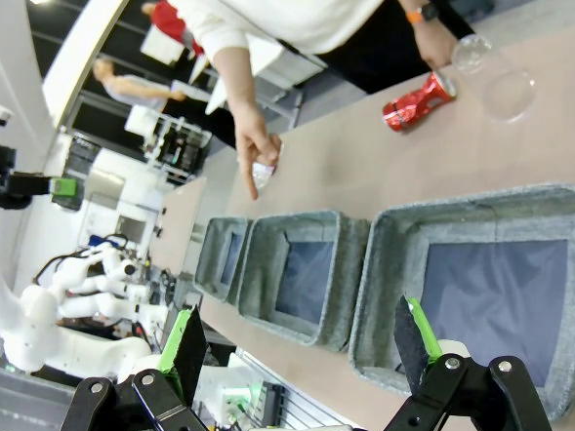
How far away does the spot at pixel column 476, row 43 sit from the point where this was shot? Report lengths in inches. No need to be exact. about 14 inches
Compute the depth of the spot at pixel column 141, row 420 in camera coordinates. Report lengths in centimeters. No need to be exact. about 9 centimeters
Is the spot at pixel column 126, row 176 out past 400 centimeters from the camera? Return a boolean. true
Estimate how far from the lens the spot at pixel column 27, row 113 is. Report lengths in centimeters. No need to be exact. about 336 centimeters
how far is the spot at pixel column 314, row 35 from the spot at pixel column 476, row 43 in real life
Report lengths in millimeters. about 423 millimeters
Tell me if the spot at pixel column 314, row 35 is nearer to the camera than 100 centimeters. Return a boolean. true
